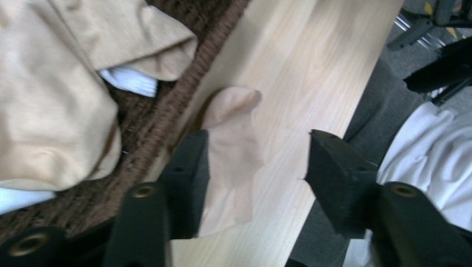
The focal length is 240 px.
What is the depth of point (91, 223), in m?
0.205
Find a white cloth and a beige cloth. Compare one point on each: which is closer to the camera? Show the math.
White cloth: pixel (426, 162), depth ≈ 33.5 cm
Beige cloth: pixel (235, 158), depth ≈ 24.6 cm
Comparison: 24.6 < 33.5
Closer to the camera: beige cloth
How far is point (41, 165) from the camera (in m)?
0.178
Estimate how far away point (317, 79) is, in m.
0.282
